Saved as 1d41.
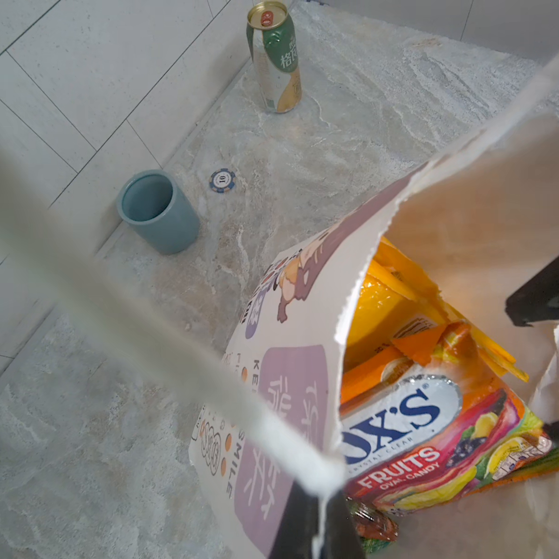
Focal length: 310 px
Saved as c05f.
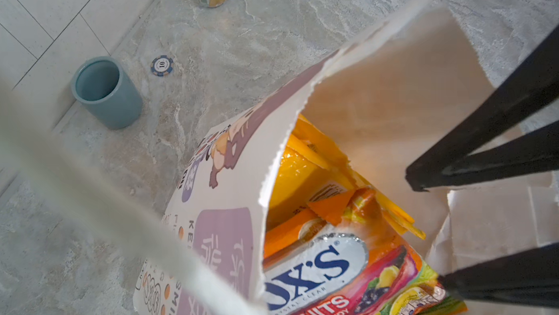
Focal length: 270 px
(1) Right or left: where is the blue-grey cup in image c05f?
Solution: left
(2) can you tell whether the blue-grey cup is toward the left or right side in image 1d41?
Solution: left
